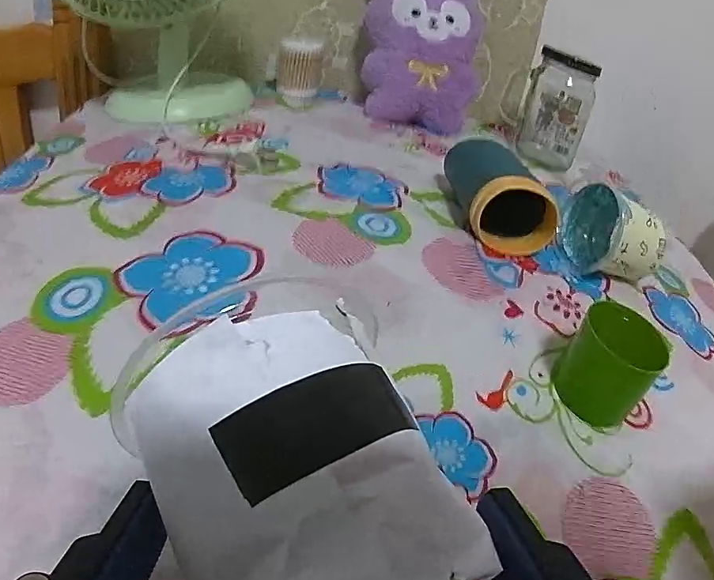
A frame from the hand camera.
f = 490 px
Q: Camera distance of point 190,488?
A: 0.081 m.
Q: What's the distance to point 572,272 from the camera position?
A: 0.349 m.
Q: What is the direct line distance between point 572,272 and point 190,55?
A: 0.450 m.
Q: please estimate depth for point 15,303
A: 0.224 m.
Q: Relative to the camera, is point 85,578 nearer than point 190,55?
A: Yes.
